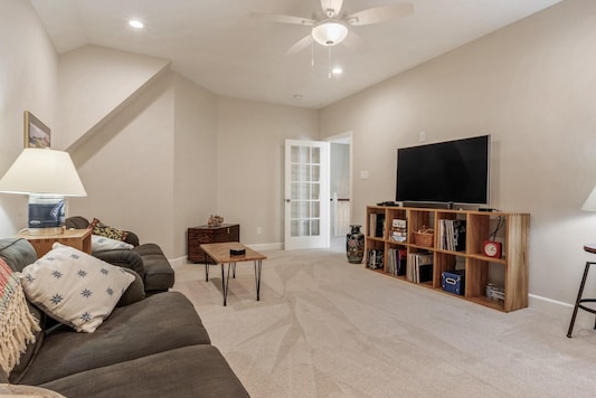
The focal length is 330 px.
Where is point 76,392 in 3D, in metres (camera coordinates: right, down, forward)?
(-0.68, 0.60, 1.05)

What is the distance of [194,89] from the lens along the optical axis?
4897 mm

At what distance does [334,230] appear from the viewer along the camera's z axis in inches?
314

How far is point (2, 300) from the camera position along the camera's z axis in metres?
1.18

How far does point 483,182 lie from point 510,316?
4.04 feet

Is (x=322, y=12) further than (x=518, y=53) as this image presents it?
No

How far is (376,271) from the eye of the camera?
442 cm

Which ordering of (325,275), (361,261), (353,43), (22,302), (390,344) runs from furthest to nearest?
(361,261) > (325,275) > (353,43) > (390,344) > (22,302)

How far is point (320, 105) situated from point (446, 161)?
313 cm

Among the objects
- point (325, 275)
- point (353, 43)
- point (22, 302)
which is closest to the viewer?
point (22, 302)

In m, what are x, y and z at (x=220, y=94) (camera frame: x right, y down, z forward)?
(-1.29, -1.76, 5.50)

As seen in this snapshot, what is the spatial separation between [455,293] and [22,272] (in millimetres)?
3458

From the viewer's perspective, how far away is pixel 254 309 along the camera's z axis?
9.74ft

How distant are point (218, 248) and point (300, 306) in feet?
3.76

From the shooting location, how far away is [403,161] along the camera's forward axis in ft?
13.9

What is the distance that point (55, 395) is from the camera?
0.67 metres

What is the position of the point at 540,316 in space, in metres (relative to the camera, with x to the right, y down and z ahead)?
(2.05, 0.99, 2.82)

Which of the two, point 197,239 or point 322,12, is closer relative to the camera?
point 322,12

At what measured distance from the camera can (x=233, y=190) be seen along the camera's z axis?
5751mm

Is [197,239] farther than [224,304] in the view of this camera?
Yes

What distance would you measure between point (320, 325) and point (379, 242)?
2.32 m

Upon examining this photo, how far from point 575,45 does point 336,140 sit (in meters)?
3.73

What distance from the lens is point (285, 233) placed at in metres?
5.96
